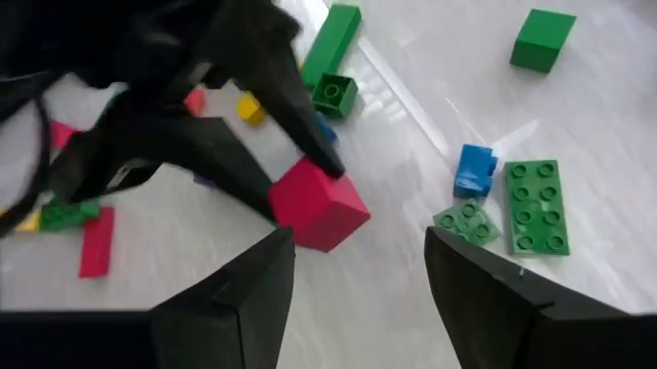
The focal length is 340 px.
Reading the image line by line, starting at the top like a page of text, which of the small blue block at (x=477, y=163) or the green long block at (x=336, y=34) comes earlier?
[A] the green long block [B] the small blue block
A
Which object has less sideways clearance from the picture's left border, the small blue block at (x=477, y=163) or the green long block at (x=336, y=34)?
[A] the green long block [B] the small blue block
A
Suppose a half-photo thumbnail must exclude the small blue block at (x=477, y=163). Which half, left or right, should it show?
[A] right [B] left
B
